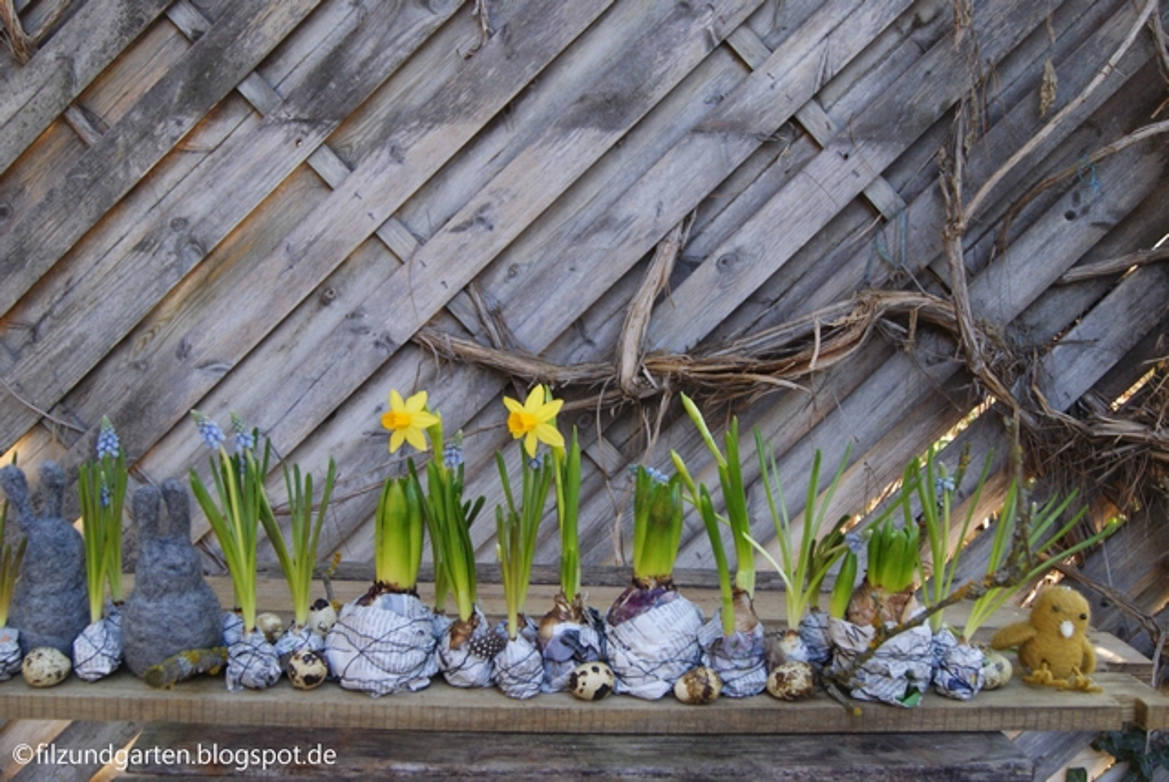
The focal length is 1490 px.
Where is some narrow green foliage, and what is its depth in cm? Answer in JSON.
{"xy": [236, 512], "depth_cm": 110.8}
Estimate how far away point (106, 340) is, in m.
1.400
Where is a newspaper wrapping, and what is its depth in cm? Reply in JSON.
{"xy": [384, 645], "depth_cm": 109.3}
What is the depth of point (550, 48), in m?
1.403
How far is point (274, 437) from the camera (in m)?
1.436
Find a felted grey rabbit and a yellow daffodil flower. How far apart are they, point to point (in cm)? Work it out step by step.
Felted grey rabbit: pixel (167, 585), depth ≈ 108.6 cm
Yellow daffodil flower: pixel (534, 419), depth ≈ 107.9 cm
Difference in the image plane ≈ 29.5 cm
Depth difference = 108.6 − 107.9 = 0.7 cm
Distance = √(difference in the image plane² + depth difference²) = √(29.5² + 0.7²) = 29.5 cm
